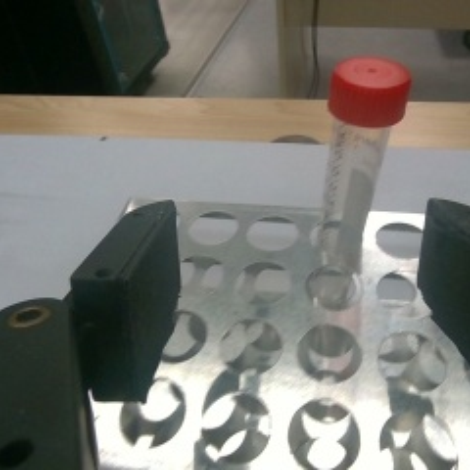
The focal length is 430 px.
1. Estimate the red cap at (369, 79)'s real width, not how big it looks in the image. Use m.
0.020 metres
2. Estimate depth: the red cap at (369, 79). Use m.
0.111 metres
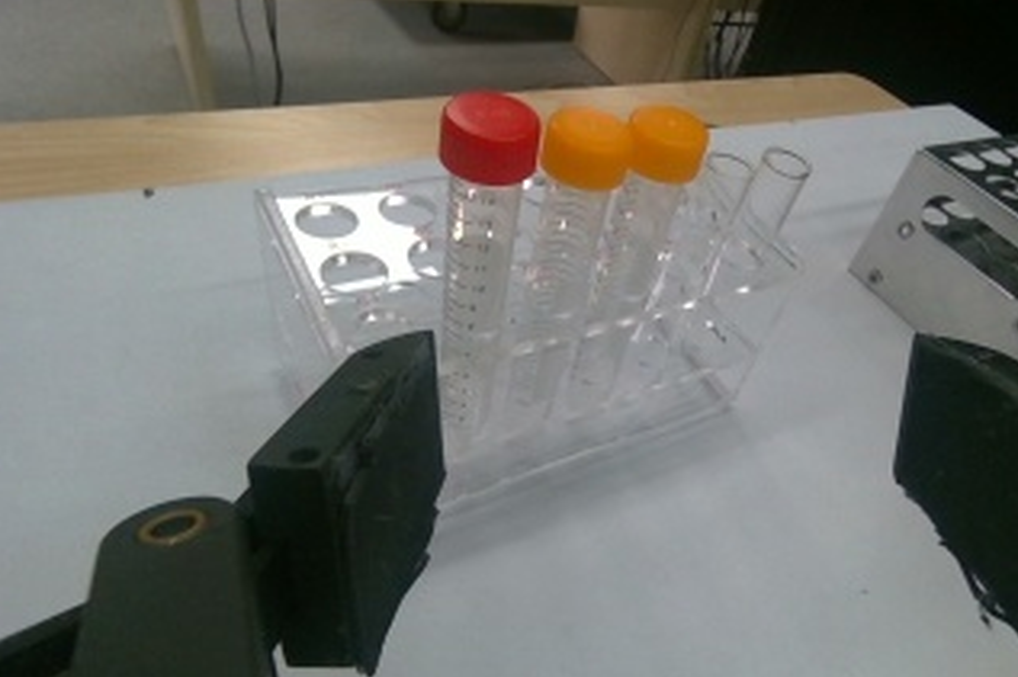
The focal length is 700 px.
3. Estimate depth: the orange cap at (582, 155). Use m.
0.157 metres
